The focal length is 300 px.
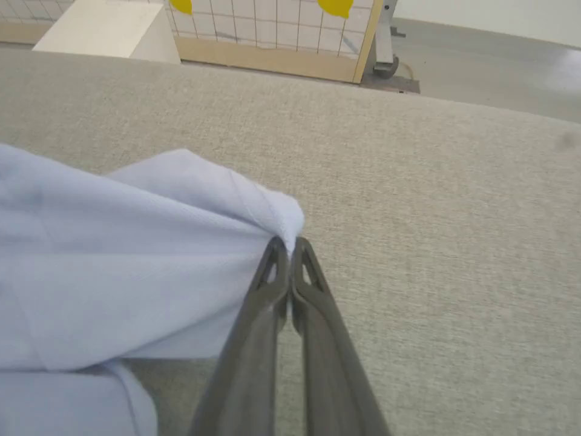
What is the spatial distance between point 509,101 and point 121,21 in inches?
38.98

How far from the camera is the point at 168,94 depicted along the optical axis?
0.747ft

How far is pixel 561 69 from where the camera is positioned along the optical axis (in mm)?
877

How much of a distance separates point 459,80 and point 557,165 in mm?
752

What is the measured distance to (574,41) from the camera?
2.614 ft

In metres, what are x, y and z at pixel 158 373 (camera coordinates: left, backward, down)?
(0.059, -0.131, 0.071)

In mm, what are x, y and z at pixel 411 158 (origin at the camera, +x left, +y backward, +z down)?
(-84, -210, -41)

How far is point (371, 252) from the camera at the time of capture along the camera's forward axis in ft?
0.56

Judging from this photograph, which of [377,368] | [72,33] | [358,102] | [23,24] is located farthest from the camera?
[23,24]

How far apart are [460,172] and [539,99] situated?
0.89 metres

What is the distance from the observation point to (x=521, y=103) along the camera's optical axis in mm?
806

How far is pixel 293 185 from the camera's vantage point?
0.617 ft

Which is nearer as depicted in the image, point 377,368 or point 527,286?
point 377,368

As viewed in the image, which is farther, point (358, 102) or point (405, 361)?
point (358, 102)

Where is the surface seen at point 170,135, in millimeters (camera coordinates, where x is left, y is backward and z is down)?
(82, -201, -57)

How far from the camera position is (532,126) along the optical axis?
0.818 ft

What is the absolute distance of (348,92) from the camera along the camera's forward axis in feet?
0.82

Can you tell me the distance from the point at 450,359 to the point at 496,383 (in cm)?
2.3

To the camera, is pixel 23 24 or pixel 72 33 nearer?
pixel 72 33

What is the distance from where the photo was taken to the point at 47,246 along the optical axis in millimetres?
134

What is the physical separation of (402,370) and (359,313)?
0.103 ft

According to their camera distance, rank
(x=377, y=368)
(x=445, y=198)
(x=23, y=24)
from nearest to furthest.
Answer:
(x=377, y=368), (x=445, y=198), (x=23, y=24)

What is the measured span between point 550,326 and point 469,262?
0.05 meters
